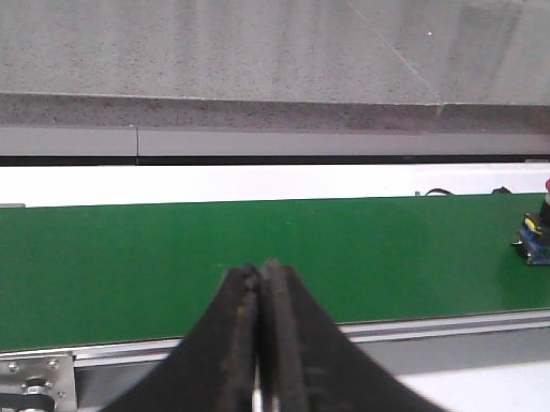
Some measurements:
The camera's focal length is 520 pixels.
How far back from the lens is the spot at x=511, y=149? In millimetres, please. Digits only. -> 746
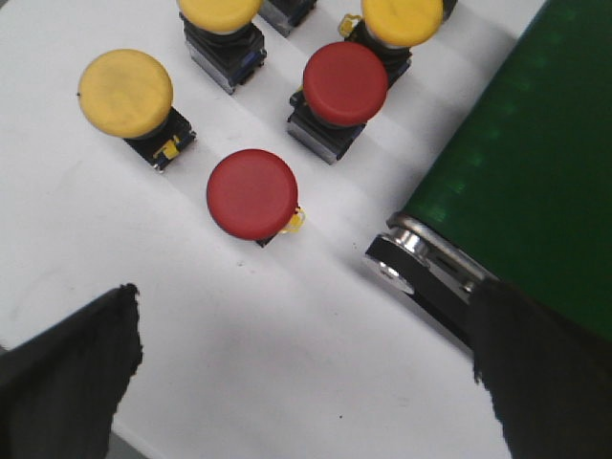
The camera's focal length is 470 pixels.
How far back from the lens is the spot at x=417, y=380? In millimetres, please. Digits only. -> 264
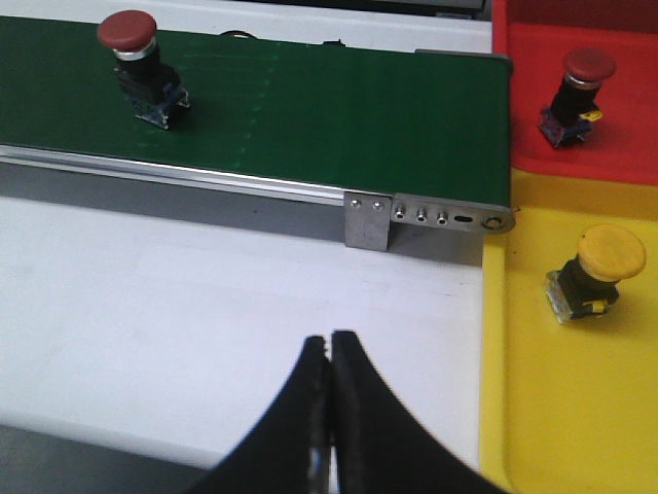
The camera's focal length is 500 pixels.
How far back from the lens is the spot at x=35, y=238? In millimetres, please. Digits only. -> 419
